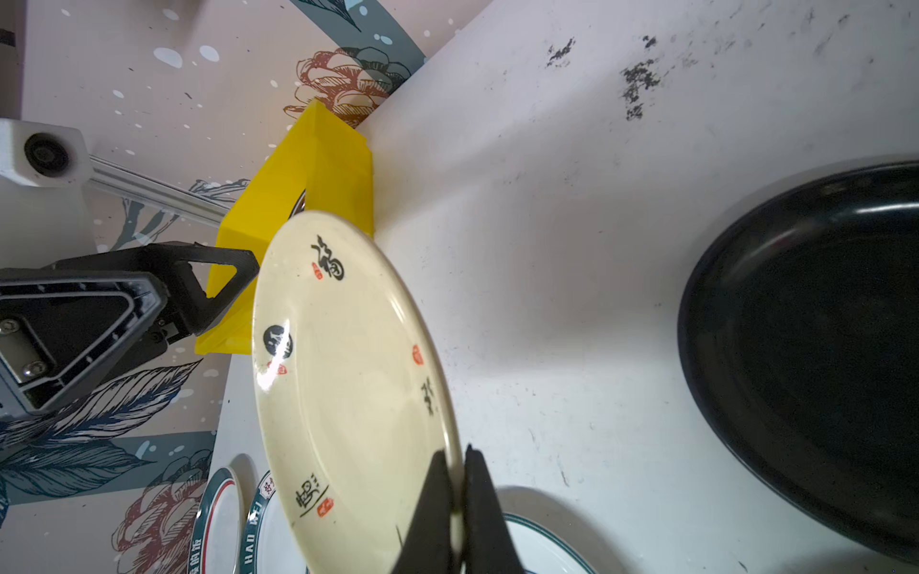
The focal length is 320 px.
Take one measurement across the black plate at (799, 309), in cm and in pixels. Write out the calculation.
Physical span ≈ 13.9 cm
Edge pixels: (798, 187), (798, 507)
Span in the image = 507 − 187 = 320 px
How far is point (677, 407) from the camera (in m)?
0.186
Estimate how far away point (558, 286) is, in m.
0.250
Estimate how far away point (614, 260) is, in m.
0.227
